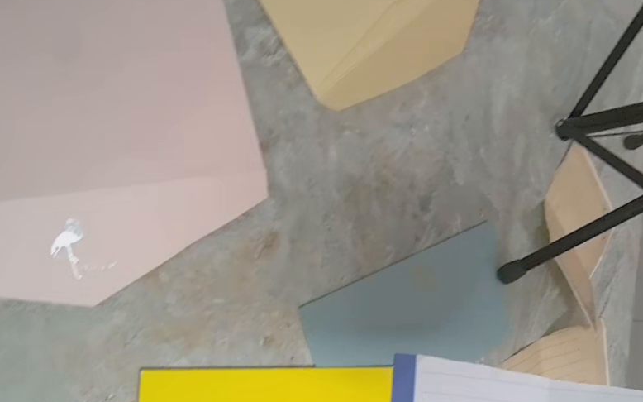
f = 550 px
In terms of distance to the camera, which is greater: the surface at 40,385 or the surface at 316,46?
The surface at 316,46
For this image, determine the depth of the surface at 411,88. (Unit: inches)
18in
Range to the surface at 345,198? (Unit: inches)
17in
